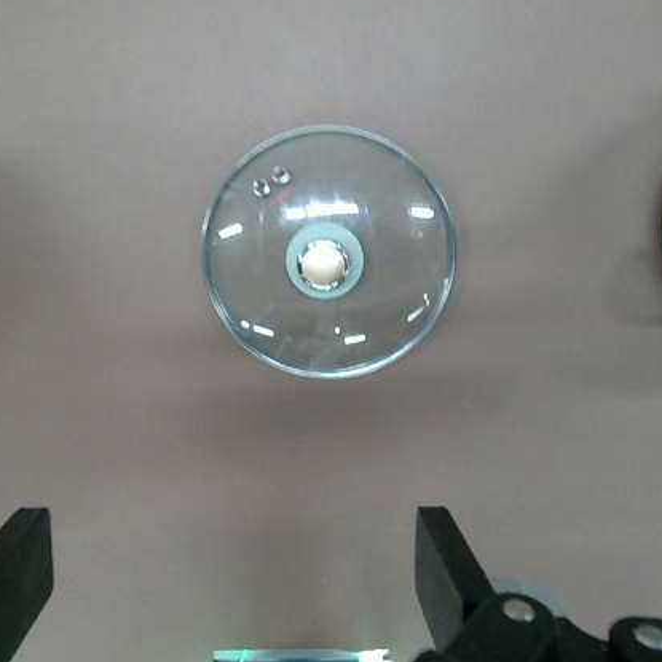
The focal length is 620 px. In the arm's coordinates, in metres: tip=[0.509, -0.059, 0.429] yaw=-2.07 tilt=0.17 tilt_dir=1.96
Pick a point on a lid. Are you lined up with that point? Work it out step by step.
Lid: pixel (331, 249)
Where the gripper would land: (311, 259)
Error right in the image ~ 0.017 m
Error up in the image ~ 0.008 m
Image right, in the arm's axes = (cos(yaw), sin(yaw)) = (cos(-2.07), sin(-2.07)) = (-0.479, -0.878)
Image up, in the arm's axes = (-sin(yaw), cos(yaw)) = (0.878, -0.479)
Move = error right * image right + error up * image up = 0.017 * (-0.479, -0.878) + 0.008 * (0.878, -0.479) = (-0.001, -0.019) m
Goal = tip + move = (0.509, -0.059) + (-0.001, -0.019) = (0.508, -0.078) m
Distance to move = sqrt((-0.001)**2 + (-0.019)**2) = 0.019 m
Lined up (within 0.02 m)? 0.019 < 0.02, so yes
